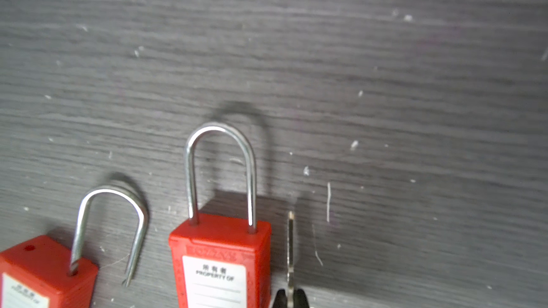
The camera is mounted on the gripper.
[request] Gripper-to-thin metal key @ (290, 246) alignment offset, please.
[reply] right by 0.1 cm, up by 1.9 cm
[request] Can you tell how far the thin metal key @ (290, 246) is from the camera?
(A) 9.5 cm
(B) 20.5 cm
[reply] A
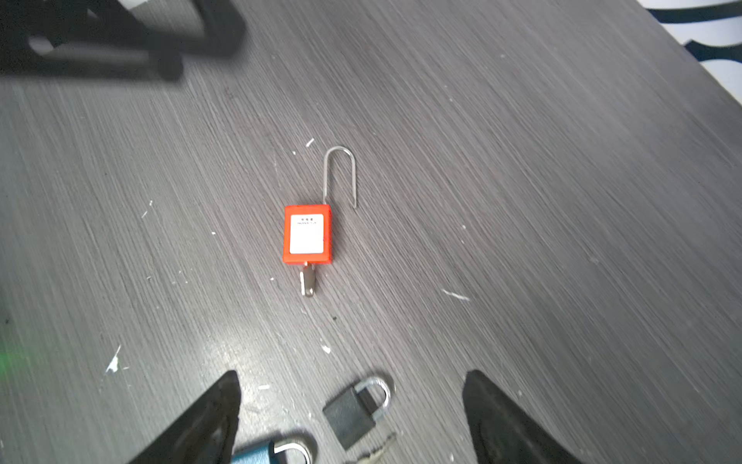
[request] Can you tell how far the key @ (307, 281) is from the camera?
(A) 22.7 cm
(B) 12.7 cm
[reply] A
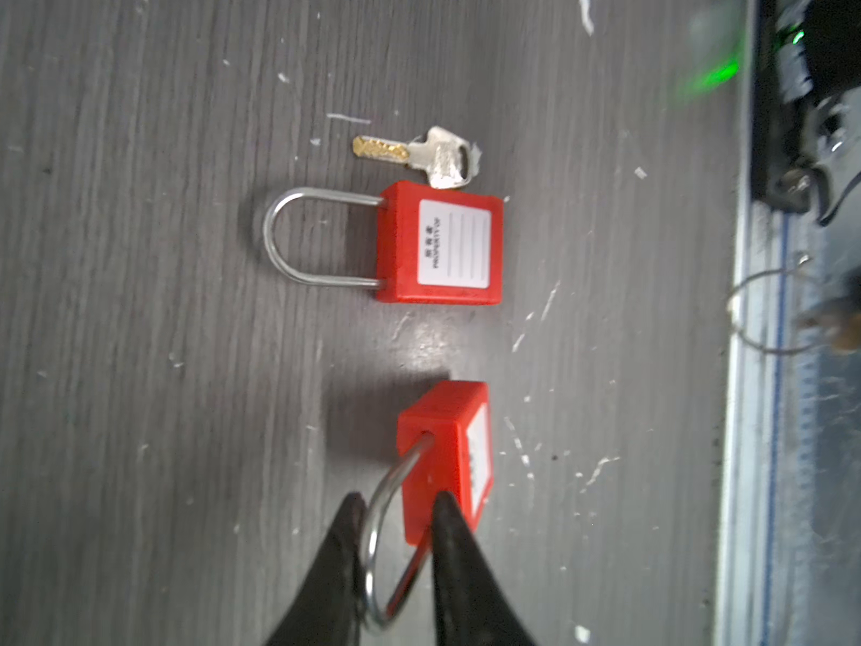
[request] Can you tell how far the slick steel shackle @ (372, 560) is from the camera?
(A) 7.8 cm
(B) 16.2 cm
(C) 3.8 cm
(D) 1.8 cm
[reply] A
